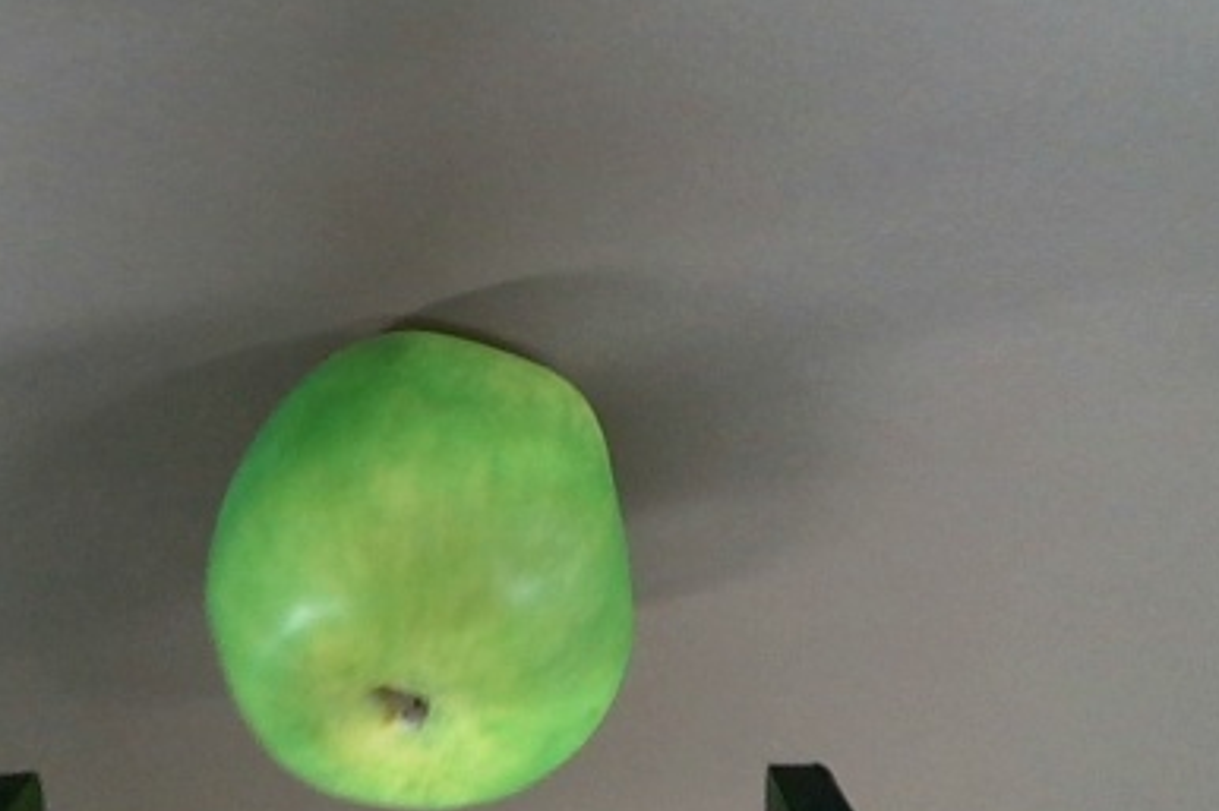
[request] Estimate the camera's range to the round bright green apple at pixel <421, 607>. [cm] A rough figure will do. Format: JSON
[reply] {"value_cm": 20}
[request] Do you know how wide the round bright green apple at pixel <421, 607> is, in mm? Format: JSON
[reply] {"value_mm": 73}
